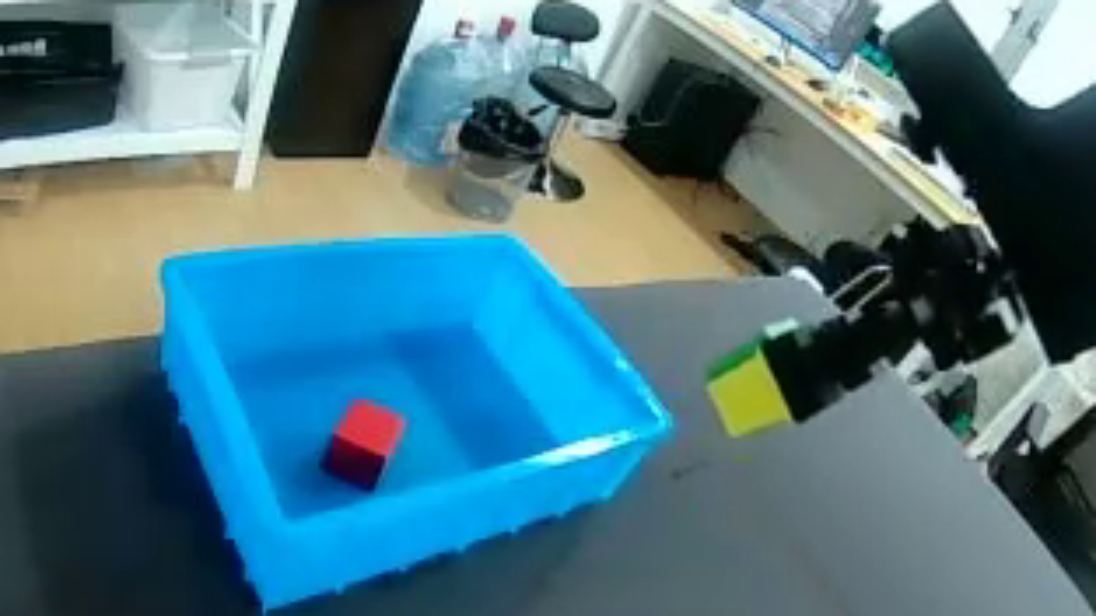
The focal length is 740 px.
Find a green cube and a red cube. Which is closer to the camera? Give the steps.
Green cube: pixel (754, 386), depth: about 21.8 cm
Red cube: pixel (362, 442), depth: about 34.7 cm
Depths: 21.8 < 34.7
Answer: green cube
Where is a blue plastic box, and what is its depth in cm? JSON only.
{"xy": [404, 547], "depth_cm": 32.5}
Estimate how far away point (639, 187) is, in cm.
272.1
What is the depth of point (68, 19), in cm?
141.2
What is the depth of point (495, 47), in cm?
214.9
